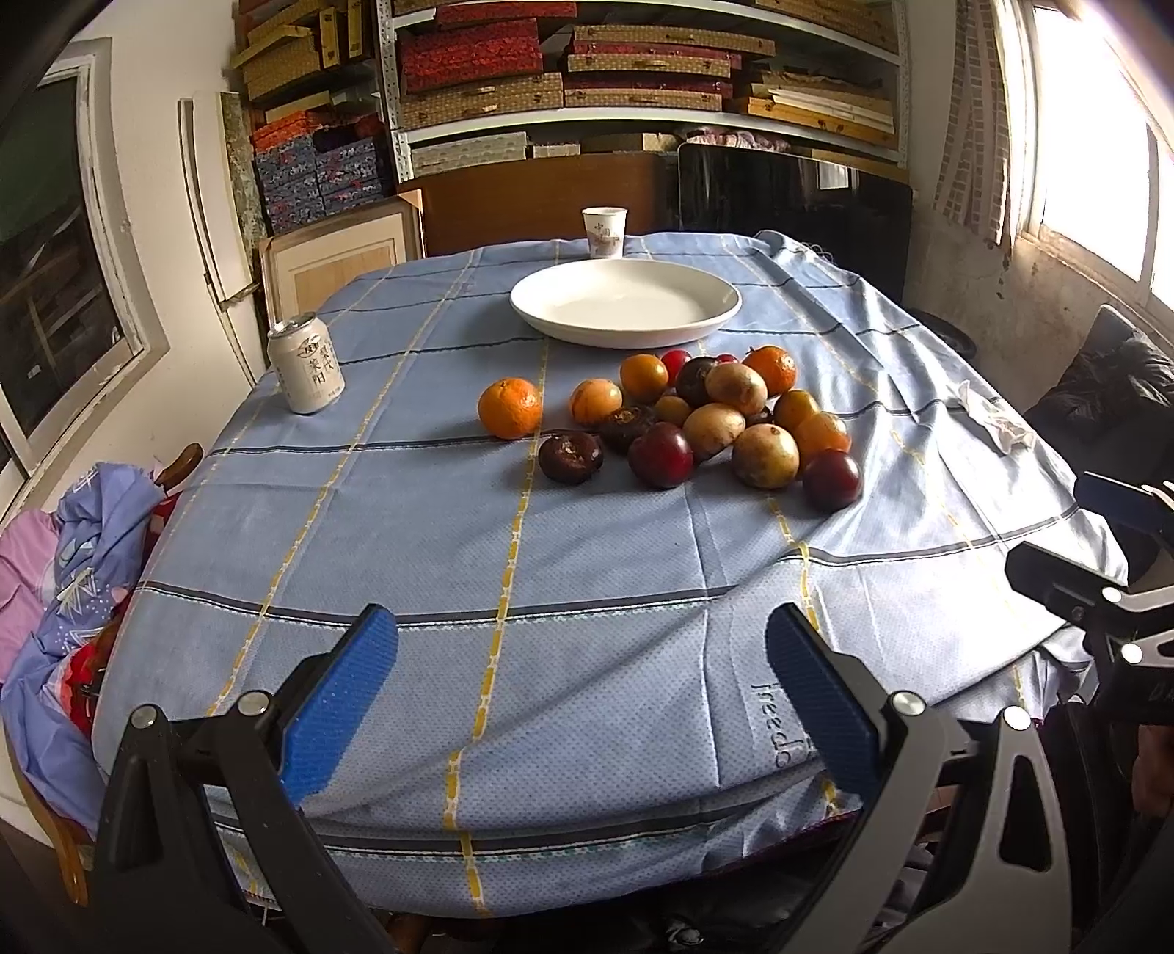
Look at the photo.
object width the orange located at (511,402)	4.7 centimeters
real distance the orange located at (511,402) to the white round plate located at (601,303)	26.6 centimeters
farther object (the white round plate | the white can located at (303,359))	the white round plate
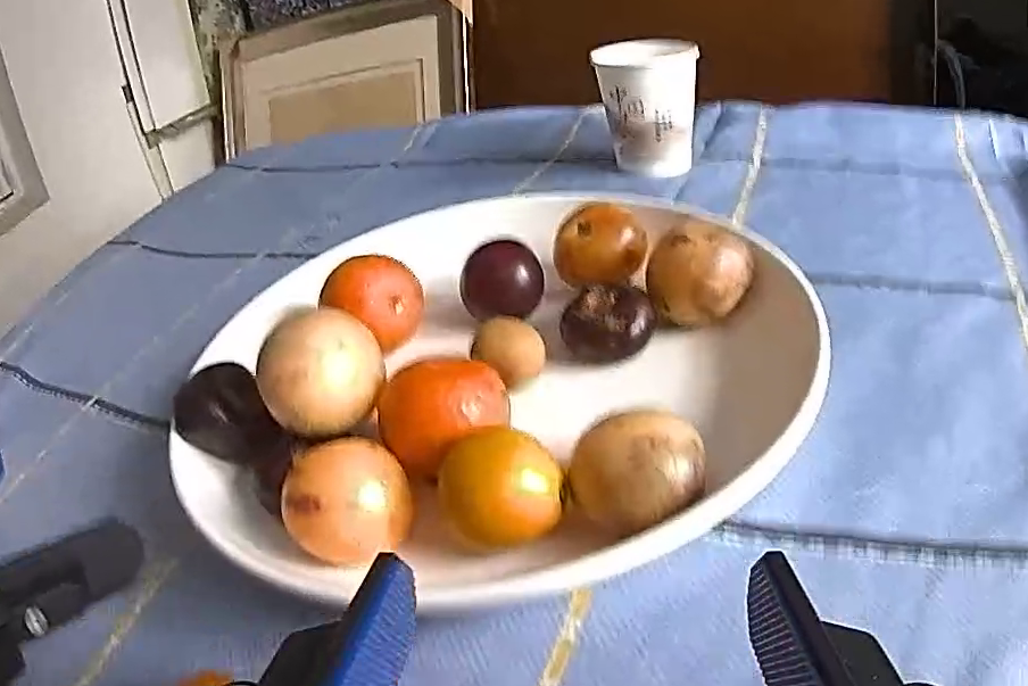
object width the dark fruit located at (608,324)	3.8 centimeters
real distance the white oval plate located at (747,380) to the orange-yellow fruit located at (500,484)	11.0 centimeters
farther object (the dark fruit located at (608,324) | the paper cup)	the paper cup
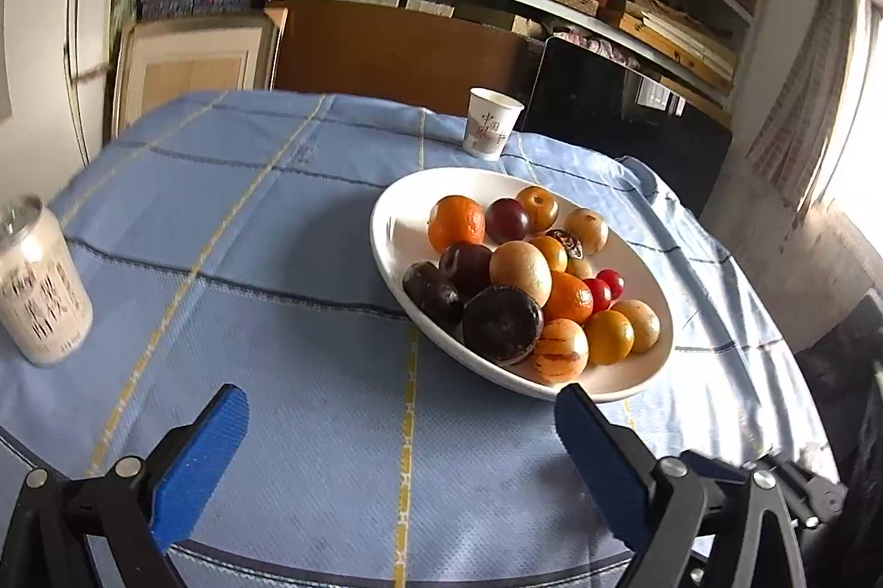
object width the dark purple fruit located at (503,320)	4.1 centimeters
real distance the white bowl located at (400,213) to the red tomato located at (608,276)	17.9 centimeters
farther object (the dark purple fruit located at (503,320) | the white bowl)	the white bowl
